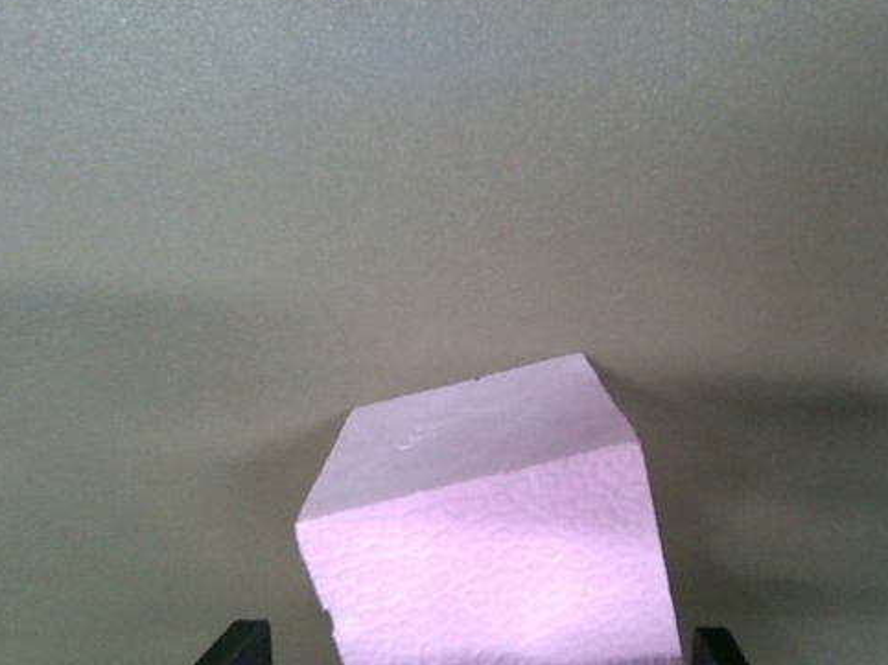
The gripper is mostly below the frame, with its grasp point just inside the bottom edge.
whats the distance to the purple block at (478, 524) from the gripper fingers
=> 62 millimetres.
